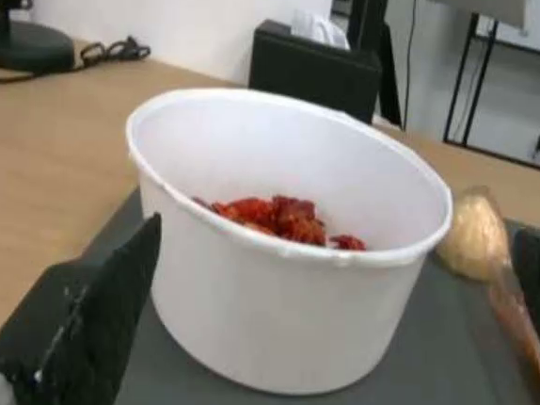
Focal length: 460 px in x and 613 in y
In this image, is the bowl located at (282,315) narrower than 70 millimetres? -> nope
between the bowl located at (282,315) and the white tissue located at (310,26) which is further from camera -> the white tissue
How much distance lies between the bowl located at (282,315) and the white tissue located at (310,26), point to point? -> 54.3 centimetres
